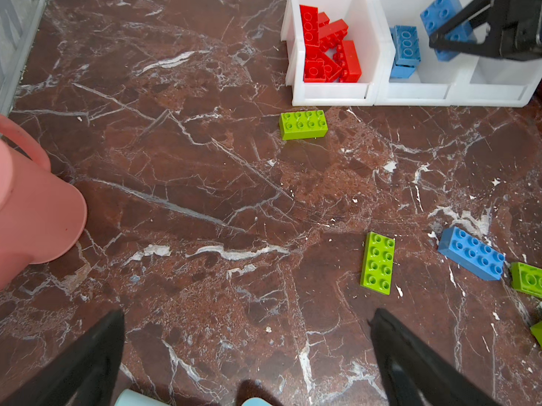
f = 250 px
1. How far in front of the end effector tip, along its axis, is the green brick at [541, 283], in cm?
15.8 centimetres
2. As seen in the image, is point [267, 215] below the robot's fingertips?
no
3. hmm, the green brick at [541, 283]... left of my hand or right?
right
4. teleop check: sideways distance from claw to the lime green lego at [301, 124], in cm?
8.1 centimetres right
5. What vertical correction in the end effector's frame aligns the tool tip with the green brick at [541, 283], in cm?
15.5 centimetres down
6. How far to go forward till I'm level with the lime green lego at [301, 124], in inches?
11.3 inches
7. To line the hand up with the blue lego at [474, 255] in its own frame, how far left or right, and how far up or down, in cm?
27.7 centimetres right and 12.0 centimetres down
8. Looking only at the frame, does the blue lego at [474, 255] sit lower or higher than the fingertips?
higher
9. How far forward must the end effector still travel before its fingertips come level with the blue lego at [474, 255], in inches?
6.6 inches
